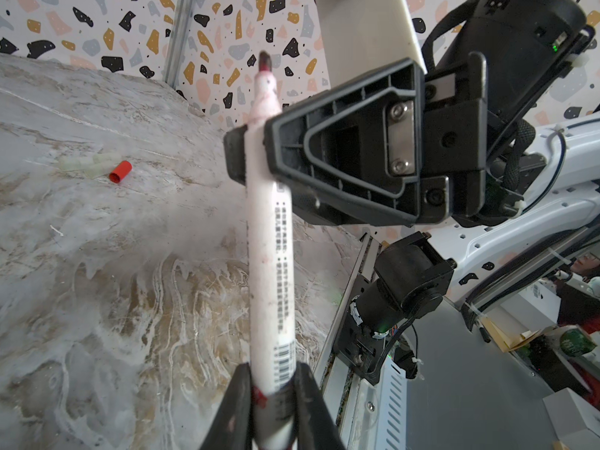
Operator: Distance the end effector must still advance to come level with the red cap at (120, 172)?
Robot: Around 301 mm forward.
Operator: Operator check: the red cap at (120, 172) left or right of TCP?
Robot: From what I can see, left.
